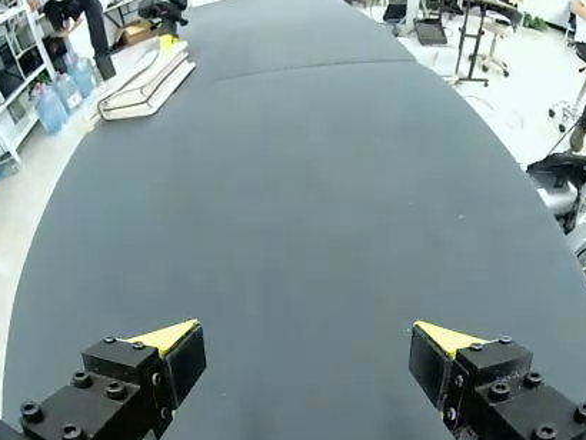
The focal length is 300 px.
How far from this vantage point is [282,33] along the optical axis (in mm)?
690

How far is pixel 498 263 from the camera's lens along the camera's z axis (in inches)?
9.69

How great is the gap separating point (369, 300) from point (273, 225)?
0.121 meters

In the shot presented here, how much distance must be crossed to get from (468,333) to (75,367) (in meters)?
0.374

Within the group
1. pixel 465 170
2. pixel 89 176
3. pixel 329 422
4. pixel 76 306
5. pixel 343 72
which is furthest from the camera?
pixel 343 72

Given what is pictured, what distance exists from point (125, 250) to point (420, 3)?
2401 mm

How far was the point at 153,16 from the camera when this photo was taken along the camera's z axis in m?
0.515

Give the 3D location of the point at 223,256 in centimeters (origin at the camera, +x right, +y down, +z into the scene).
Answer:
(-6.7, 3.5, 28.7)

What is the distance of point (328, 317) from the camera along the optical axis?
0.240 meters

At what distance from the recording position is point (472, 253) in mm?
257

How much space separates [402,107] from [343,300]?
314mm

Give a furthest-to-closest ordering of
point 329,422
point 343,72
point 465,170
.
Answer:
point 343,72, point 465,170, point 329,422

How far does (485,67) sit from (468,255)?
9.030ft

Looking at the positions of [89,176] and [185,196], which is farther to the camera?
[89,176]

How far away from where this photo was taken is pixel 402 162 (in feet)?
1.120

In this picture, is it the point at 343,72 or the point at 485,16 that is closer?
the point at 343,72

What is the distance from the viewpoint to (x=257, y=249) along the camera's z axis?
0.288 meters

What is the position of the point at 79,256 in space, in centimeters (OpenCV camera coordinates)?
(-26.6, 4.4, 30.6)

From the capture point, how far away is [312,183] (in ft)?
1.093

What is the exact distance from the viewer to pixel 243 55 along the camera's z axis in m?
0.614

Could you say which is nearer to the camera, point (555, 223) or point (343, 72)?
point (555, 223)

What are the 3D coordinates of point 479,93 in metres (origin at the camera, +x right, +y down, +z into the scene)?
(1.429, -0.988, 1.870)

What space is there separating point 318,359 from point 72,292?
0.928 ft
